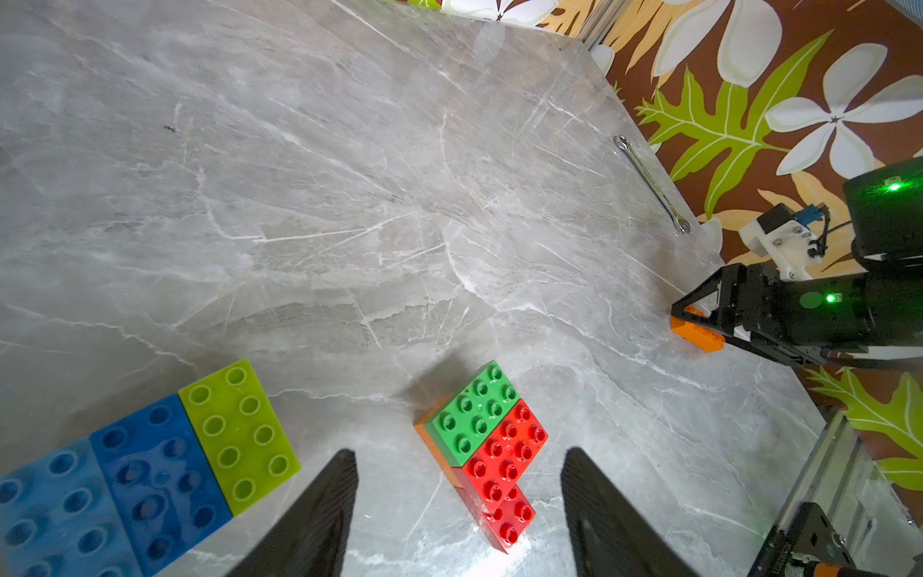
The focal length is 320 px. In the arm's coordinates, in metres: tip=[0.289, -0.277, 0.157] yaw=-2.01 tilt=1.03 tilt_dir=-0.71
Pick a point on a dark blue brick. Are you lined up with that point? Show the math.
Dark blue brick: at (171, 506)
Spot straight below the gripper: (369, 471)
Error right in the image: about -0.091 m
Error up in the image: about -0.013 m
Image right, in the arm's axes = (cos(yaw), sin(yaw)) = (cos(-2.01), sin(-2.01)) = (-0.425, -0.905)
Image up, in the arm's axes = (-sin(yaw), cos(yaw)) = (0.905, -0.425)
Move = error right * image right + error up * image up = -0.091 * (-0.425, -0.905) + (-0.013) * (0.905, -0.425) = (0.027, 0.088) m
Target = tip + move = (0.289, -0.277) + (0.027, 0.088) = (0.316, -0.189) m
Length of the move = sqrt(0.027^2 + 0.088^2) = 0.092 m
Lined up (within 0.02 m)? 0.092 >= 0.02, so no
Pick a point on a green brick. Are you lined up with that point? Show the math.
Green brick: at (226, 403)
Spot straight below the gripper: (369, 471)
Error right in the image: about -0.083 m
Error up in the image: about 0.028 m
Image right, in the arm's axes = (cos(yaw), sin(yaw)) = (cos(-2.01), sin(-2.01)) = (-0.425, -0.905)
Image up, in the arm's axes = (-sin(yaw), cos(yaw)) = (0.905, -0.425)
Move = error right * image right + error up * image up = -0.083 * (-0.425, -0.905) + 0.028 * (0.905, -0.425) = (0.061, 0.063) m
Target = tip + move = (0.289, -0.277) + (0.061, 0.063) = (0.350, -0.214) m
Length of the move = sqrt(0.061^2 + 0.063^2) = 0.088 m
Lined up (within 0.02 m)? 0.088 >= 0.02, so no
